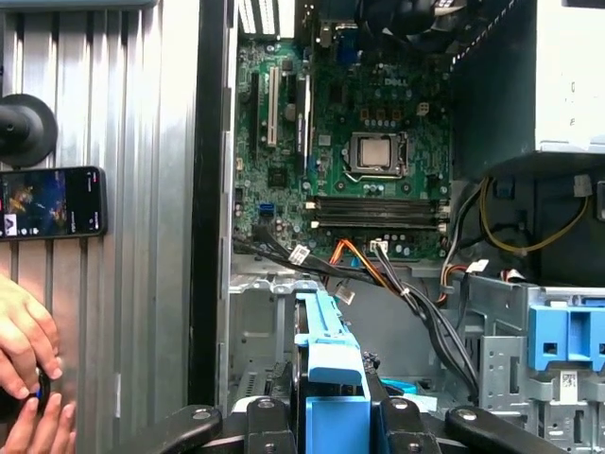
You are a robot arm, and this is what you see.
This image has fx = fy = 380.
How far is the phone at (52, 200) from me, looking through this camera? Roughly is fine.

42 cm, roughly.

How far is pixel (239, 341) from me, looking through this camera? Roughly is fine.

43 cm, roughly.

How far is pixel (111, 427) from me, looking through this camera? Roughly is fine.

43 cm, roughly.

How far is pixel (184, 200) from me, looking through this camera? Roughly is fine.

43 cm, roughly.

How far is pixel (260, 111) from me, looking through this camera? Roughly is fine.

42 cm, roughly.

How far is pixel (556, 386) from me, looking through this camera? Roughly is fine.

28 cm, roughly.

